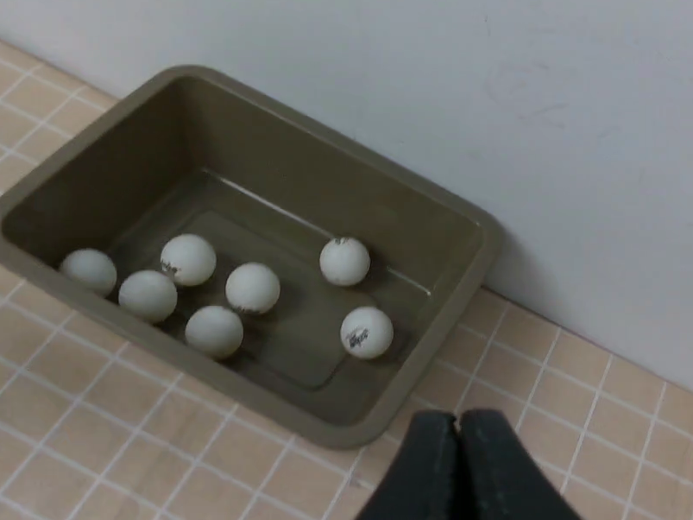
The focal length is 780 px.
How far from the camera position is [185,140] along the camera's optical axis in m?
0.676

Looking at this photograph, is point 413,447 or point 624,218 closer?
point 413,447

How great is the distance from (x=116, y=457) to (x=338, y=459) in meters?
0.149

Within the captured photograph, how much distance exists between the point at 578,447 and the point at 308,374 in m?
0.212

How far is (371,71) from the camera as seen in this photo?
55.5 centimetres

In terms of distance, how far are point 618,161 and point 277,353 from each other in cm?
28.6

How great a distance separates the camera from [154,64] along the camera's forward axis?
0.682 m

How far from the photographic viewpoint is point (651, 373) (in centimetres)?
62.4

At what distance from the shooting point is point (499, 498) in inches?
3.43

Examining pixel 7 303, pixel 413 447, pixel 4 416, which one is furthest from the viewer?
pixel 7 303

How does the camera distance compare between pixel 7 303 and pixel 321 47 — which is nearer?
pixel 321 47

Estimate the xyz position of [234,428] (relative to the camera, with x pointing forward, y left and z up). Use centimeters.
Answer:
(56.8, 7.9, -11.9)

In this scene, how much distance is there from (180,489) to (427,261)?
0.252 m

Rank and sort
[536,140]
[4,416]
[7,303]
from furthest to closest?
[7,303]
[4,416]
[536,140]

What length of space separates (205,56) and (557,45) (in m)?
0.300

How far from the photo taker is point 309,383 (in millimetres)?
591

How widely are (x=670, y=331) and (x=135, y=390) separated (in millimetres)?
400

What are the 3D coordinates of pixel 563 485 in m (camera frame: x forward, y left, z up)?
(0.561, -0.158, -0.166)

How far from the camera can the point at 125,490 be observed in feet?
1.765

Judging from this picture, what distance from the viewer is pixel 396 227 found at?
631 millimetres

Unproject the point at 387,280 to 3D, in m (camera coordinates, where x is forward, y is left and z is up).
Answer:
(0.653, -0.034, -0.017)

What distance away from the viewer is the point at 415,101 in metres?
0.553
